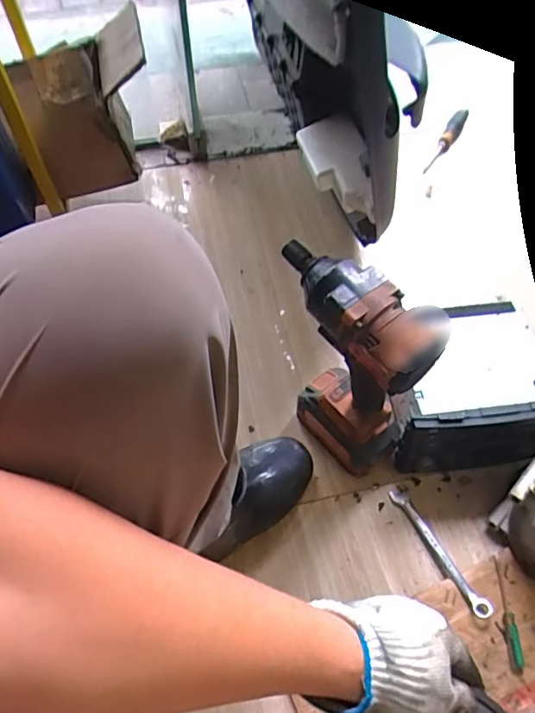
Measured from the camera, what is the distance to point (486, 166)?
127.3cm

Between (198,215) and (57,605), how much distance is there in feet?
2.76

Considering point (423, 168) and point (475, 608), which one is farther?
point (423, 168)

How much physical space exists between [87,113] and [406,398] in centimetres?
61.5

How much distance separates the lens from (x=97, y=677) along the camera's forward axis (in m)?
0.23

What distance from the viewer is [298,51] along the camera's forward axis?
2.701 feet

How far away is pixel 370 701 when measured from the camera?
30.5 centimetres

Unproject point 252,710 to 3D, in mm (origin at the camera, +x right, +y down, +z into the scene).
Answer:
(-16, 382, 575)

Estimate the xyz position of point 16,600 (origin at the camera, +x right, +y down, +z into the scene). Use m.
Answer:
(-0.101, 0.098, 0.214)

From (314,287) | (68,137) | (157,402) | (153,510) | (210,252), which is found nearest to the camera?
(157,402)

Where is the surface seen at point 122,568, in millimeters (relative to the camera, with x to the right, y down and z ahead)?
(-64, 94, 238)

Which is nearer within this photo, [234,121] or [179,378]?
[179,378]

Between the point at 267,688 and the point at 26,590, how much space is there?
0.483 ft

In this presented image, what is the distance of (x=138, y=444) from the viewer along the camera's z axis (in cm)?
26.1

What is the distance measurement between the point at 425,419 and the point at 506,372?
136 millimetres

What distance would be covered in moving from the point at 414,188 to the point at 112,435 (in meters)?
0.90

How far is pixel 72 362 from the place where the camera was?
0.754ft

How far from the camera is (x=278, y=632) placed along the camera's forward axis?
0.28 meters

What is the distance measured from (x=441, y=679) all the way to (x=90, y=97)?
83.6 cm

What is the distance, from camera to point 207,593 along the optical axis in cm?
26.7

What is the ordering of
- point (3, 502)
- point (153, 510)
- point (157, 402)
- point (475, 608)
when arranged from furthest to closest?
point (475, 608)
point (153, 510)
point (157, 402)
point (3, 502)

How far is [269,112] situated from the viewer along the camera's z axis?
1.21 meters

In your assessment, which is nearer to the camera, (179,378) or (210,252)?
(179,378)
